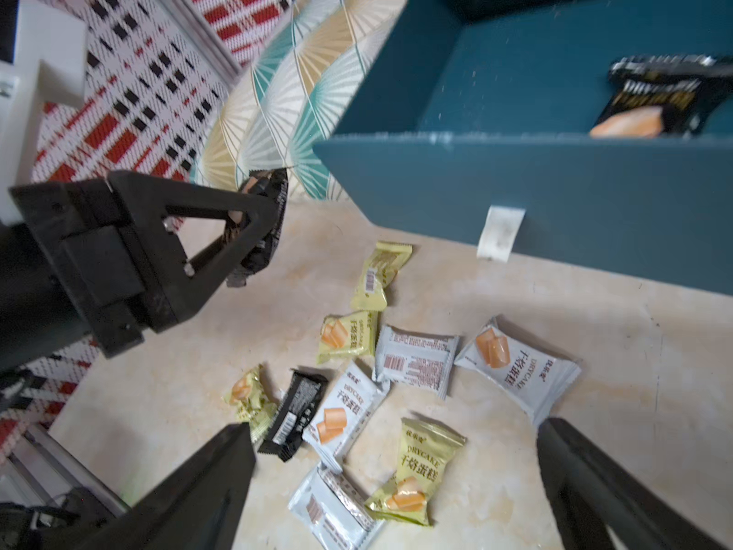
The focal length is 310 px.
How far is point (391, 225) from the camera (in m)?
0.192
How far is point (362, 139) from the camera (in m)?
0.132
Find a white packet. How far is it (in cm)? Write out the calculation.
Location: (356, 396)
Opposite edges: (321, 404), (363, 428)
Size in pixels = sqrt((363 - 321)^2 + (428 - 404)^2) = 48 px
Physical size: about 4.7 cm
Depth = focal length * physical size / size in pixels = 310 * 4.7 / 48 = 30.4 cm
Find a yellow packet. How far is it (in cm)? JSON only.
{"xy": [429, 443], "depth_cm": 24.7}
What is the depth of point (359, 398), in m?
0.295
